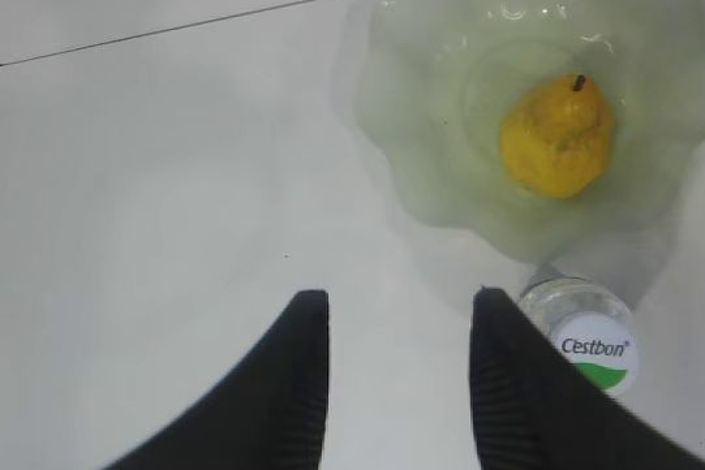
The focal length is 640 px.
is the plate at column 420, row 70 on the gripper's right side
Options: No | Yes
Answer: Yes
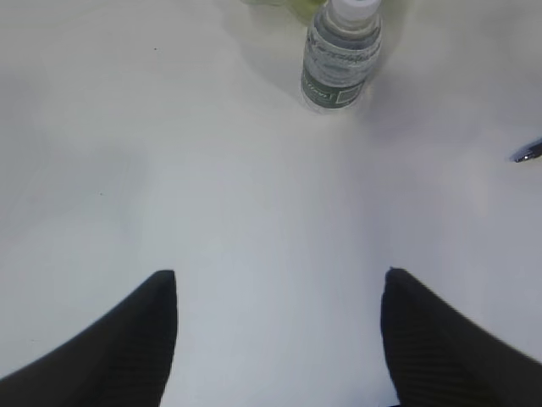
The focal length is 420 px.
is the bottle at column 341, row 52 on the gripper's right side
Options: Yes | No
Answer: Yes
